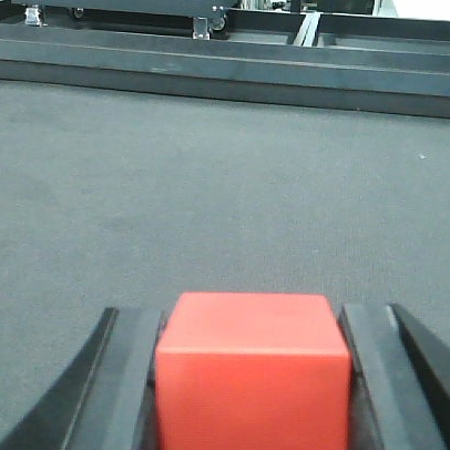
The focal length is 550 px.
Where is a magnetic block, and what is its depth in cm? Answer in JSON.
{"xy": [254, 366], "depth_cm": 9.1}
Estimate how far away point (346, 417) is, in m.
0.093
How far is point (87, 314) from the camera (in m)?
0.505
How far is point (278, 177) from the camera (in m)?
0.755
